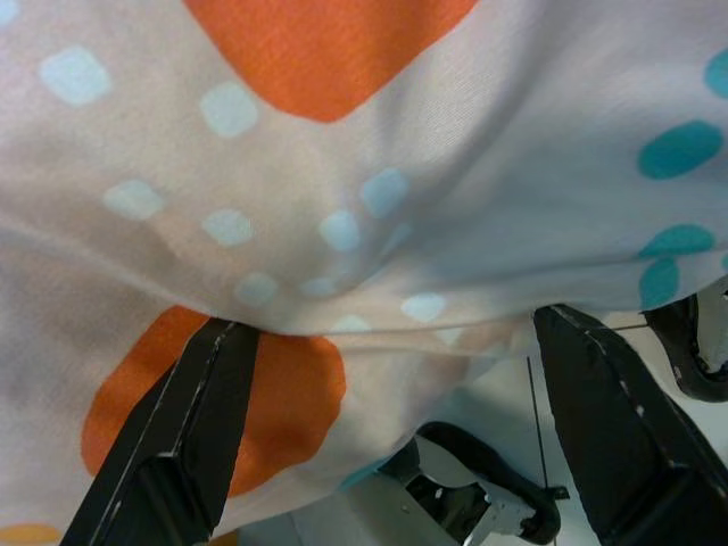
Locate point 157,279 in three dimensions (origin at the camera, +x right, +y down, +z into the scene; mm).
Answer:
(-40, 1, 87)

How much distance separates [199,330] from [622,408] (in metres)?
0.076

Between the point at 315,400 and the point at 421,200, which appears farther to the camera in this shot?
the point at 315,400

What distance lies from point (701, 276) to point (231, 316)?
0.358 feet

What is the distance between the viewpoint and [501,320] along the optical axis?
0.381 ft

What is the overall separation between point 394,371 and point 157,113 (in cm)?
8.5

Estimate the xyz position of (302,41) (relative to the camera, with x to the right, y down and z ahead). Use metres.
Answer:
(-0.010, -0.034, 0.069)

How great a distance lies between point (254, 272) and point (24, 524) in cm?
7.3

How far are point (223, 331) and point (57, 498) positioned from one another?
0.181 ft

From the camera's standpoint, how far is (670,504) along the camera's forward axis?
0.068 meters

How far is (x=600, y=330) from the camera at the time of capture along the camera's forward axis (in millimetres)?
90

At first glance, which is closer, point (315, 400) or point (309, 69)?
point (309, 69)

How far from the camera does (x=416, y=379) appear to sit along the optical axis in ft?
0.416

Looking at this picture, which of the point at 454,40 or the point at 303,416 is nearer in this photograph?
the point at 454,40

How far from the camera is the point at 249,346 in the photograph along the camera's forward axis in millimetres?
99

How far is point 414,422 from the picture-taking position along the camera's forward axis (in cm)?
13.0

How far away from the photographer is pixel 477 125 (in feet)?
0.262

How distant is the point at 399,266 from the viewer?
103 mm

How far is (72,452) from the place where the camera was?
0.319ft

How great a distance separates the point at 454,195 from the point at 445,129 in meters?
0.016

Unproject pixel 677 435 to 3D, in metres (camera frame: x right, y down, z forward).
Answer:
(0.046, 0.024, 0.069)
